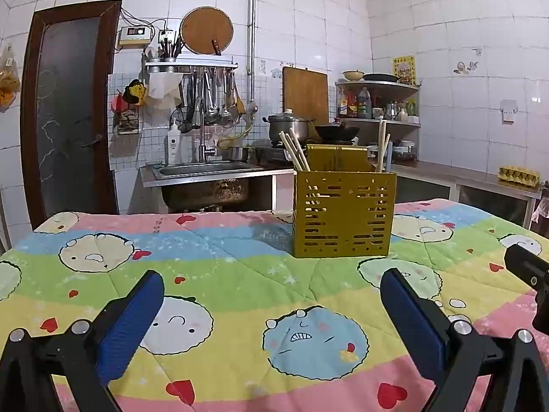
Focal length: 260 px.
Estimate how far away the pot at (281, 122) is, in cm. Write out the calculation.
Physical size ≈ 23.2 cm
Opposite edges: (269, 127), (308, 127)
Apparent size = 308 - 269 = 39 px
Distance from the camera = focal length × physical size / apparent size = 260 × 23.2 / 39 = 154.7 cm
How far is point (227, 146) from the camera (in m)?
1.67
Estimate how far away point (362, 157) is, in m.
0.43
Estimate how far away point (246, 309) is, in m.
0.26
